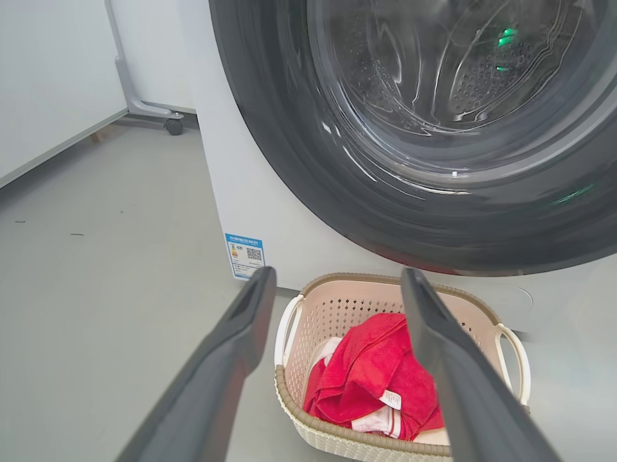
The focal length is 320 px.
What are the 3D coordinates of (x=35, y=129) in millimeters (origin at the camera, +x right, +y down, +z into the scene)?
(-624, -234, 768)

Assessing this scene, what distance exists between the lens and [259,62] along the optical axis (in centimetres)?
31.6

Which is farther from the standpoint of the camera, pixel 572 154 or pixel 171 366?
pixel 171 366

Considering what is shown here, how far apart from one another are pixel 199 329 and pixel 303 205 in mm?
277

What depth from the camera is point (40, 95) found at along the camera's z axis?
74.7 centimetres

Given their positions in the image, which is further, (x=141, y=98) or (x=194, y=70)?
(x=141, y=98)

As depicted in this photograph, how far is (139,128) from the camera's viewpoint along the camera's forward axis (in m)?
1.141

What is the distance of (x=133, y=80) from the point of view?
2.903ft

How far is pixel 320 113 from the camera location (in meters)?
0.358

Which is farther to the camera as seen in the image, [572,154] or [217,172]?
[217,172]

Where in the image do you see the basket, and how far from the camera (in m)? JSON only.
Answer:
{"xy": [318, 437], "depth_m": 0.315}

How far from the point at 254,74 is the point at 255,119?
4.7 centimetres

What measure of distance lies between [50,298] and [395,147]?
0.639 m

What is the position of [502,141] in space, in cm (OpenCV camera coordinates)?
(21.7, -10.0, 33.1)

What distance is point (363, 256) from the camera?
0.474m

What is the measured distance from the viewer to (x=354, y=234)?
38.8cm

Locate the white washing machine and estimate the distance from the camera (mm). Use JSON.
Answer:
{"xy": [240, 186], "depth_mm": 457}

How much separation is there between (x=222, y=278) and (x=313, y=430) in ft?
1.253

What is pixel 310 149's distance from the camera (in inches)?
14.27

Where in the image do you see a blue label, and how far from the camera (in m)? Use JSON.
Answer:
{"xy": [246, 255], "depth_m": 0.548}
